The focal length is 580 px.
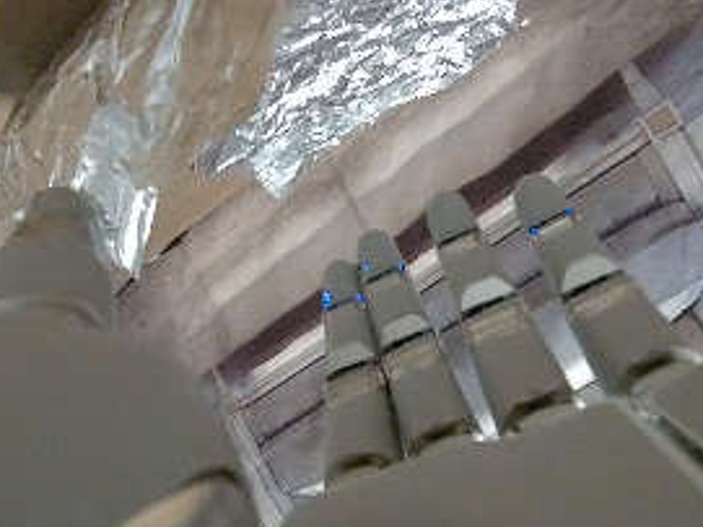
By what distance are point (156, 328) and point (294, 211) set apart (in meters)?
0.294

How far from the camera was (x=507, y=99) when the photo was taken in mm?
608

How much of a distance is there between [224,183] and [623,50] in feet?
1.435

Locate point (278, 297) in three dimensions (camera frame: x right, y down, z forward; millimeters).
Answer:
(-95, 42, 750)

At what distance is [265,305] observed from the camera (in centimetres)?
76.1

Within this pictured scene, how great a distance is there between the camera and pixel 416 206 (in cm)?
65.9

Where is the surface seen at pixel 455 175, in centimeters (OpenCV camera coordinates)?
(11.3, -8.7, 63.8)

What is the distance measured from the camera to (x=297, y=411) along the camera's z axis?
0.759 metres

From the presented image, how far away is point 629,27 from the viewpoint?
1.805 ft

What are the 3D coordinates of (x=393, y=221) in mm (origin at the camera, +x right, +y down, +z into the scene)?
(48, -43, 672)

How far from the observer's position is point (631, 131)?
54.6 cm

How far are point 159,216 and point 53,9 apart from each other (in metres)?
0.404

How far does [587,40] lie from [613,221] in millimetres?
163

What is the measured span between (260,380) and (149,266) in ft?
0.772

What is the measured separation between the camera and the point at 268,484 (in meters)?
0.796

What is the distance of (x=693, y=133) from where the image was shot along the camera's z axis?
0.525m

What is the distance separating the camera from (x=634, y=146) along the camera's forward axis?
0.545 m
